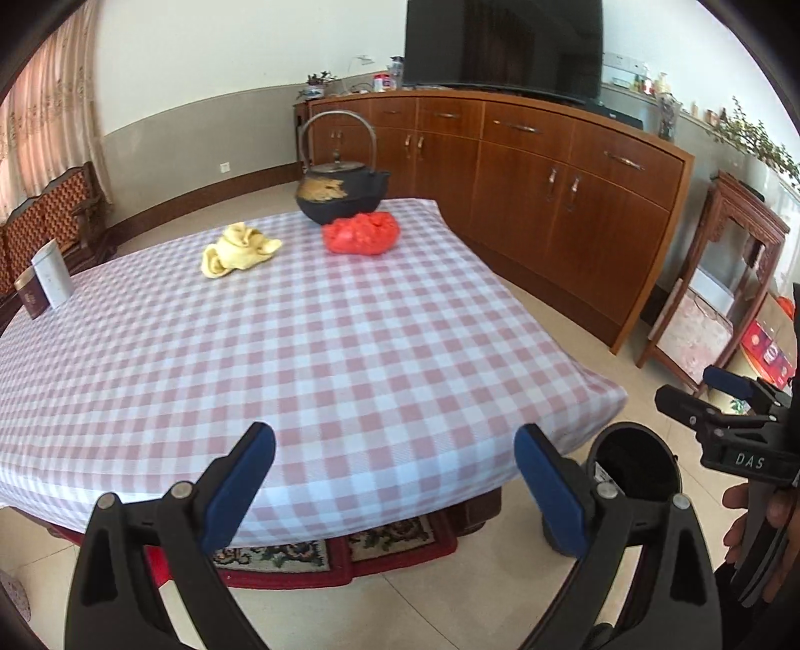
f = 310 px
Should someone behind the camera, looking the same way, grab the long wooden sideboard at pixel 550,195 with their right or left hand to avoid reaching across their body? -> right
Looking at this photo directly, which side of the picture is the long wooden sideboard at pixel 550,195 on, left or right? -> right
